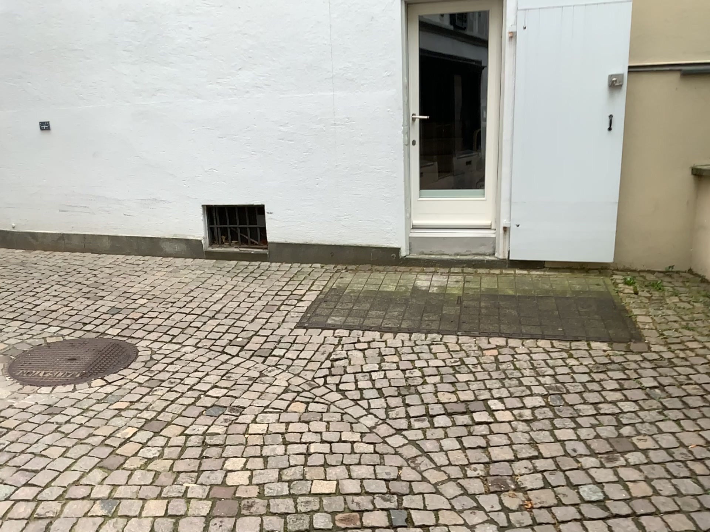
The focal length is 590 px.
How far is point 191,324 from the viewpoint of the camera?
414 cm

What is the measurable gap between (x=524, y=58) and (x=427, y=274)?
1800mm

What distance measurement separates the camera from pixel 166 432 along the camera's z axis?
9.03 ft

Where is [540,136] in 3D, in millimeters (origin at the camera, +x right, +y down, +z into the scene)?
(1464, -997, 4504)

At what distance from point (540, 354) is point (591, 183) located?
1727mm

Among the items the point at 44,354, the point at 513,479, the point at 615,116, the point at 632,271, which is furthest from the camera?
the point at 632,271

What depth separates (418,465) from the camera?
250 cm

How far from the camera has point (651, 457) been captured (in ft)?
8.11

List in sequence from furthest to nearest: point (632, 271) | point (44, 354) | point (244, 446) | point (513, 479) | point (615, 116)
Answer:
point (632, 271)
point (615, 116)
point (44, 354)
point (244, 446)
point (513, 479)

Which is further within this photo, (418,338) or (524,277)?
(524,277)

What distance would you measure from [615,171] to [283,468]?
3.39 meters

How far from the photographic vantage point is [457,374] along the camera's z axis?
129 inches

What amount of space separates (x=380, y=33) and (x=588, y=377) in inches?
120

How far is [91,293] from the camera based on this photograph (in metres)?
4.76

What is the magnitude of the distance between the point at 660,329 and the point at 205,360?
2815 millimetres

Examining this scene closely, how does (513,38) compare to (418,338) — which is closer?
(418,338)

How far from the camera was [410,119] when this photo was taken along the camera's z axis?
4.87 metres

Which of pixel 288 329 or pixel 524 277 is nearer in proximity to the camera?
pixel 288 329

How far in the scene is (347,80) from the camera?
484 cm

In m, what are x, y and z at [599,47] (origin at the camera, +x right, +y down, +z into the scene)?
(1.79, -1.57, 4.23)

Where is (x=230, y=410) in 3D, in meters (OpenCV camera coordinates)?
(-0.60, 0.72, 2.97)

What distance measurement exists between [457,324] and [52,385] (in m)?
2.46

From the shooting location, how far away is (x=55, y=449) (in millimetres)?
2611
